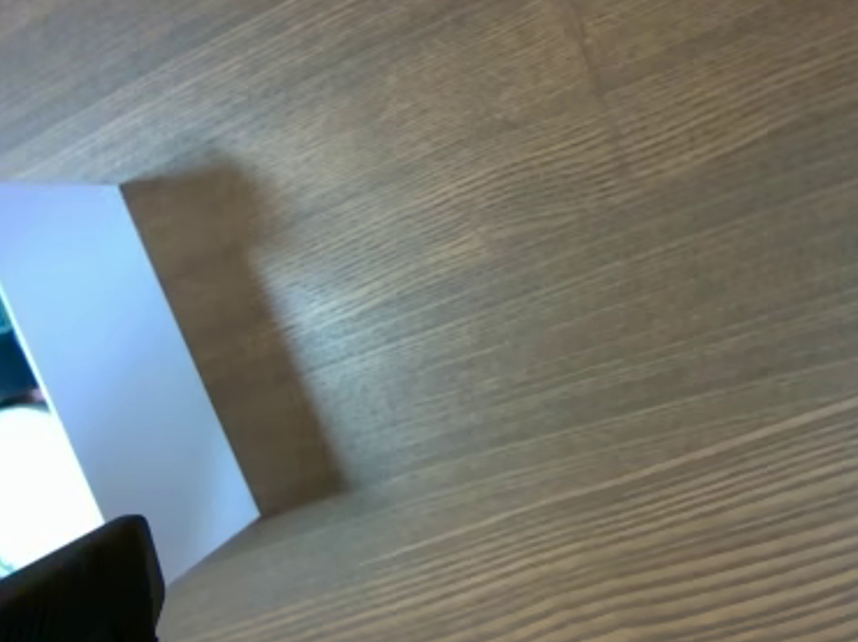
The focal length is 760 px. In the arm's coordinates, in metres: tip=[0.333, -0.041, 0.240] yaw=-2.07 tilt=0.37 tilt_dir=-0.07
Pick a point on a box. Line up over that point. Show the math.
Box: at (52, 232)
Where the gripper would land: (629, 306)
Error right in the image ≈ -0.258 m
Error up in the image ≈ 0.032 m
Image right, in the arm's axes = (cos(yaw), sin(yaw)) = (cos(-2.07), sin(-2.07)) = (-0.479, -0.878)
Image up, in the arm's axes = (-sin(yaw), cos(yaw)) = (0.878, -0.479)
Move = error right × image right + error up × image up = -0.258 × (-0.479, -0.878) + 0.032 × (0.878, -0.479) = (0.152, 0.211) m
New position = tip + move = (0.333, -0.041) + (0.152, 0.211) = (0.485, 0.170) m
Distance to move = √(0.152² + 0.211²) = 0.260 m
Lined up before the move (within 0.02 m)? 0.260 ≥ 0.02, so no
